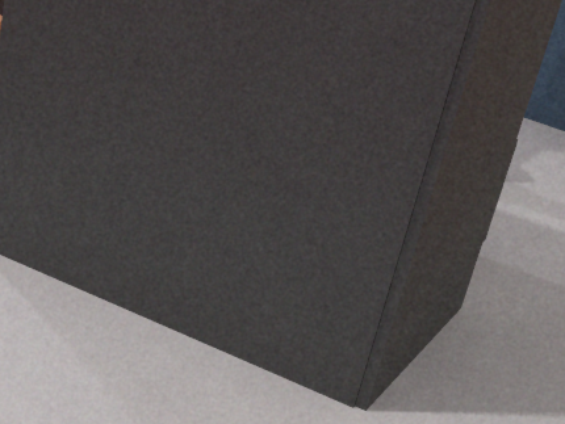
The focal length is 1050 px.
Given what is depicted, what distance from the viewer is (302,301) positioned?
728 mm

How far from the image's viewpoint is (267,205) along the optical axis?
2.377 feet

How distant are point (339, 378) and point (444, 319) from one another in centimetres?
20.1

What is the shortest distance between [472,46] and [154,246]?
27.3 centimetres

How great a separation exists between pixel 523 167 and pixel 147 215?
3.104 feet

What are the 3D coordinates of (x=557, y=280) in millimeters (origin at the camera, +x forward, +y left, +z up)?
(1110, -289, -72)

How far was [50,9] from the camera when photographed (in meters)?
0.77

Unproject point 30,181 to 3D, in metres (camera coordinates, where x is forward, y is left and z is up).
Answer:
(0.803, 0.194, 0.023)

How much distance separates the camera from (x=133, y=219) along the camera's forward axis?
2.531 feet

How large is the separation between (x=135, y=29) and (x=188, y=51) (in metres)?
0.04

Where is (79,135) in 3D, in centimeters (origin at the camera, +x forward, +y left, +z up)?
(77.6, 15.1, 5.7)

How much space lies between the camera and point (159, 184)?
0.76 metres

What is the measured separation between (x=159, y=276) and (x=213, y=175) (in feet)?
0.30

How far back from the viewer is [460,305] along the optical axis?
95.4 cm

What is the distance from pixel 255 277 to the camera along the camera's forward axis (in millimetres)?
739

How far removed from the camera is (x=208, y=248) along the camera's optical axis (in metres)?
0.75

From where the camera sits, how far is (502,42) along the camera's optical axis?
0.72 metres
